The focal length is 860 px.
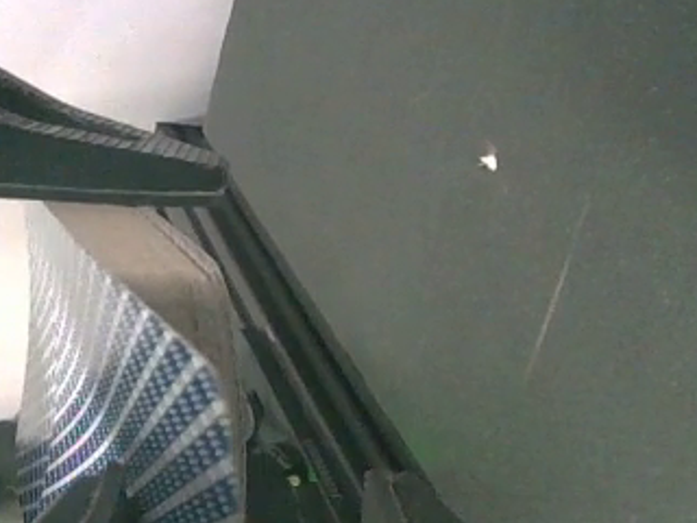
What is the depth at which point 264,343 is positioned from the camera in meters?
0.418

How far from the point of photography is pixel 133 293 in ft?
0.308

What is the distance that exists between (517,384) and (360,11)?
172mm

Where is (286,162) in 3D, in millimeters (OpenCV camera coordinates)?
(-31, -49, 418)

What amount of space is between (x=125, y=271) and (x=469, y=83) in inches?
8.65

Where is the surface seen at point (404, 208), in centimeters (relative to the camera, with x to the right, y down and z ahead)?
(2.0, -2.1, 33.1)

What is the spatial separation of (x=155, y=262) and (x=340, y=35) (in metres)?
0.292

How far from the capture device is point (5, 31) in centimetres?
50.7

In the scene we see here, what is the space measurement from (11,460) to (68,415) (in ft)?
0.209

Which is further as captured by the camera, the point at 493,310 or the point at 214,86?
the point at 214,86

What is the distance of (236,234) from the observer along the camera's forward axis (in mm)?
466

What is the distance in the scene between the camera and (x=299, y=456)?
0.370 metres

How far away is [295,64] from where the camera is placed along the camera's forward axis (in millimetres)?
412

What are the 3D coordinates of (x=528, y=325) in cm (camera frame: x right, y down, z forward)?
(5.4, 1.9, 27.3)

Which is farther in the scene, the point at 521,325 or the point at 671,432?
the point at 521,325

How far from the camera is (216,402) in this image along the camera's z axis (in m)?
0.091

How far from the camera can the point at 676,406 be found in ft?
0.745

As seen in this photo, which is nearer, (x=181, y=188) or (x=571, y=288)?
(x=181, y=188)

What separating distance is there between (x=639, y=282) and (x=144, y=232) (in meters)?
0.161

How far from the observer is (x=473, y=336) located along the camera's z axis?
0.970 feet

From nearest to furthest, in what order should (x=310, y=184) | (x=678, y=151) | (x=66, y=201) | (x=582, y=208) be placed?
1. (x=66, y=201)
2. (x=678, y=151)
3. (x=582, y=208)
4. (x=310, y=184)

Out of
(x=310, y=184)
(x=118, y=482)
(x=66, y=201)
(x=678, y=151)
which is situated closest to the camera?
(x=118, y=482)
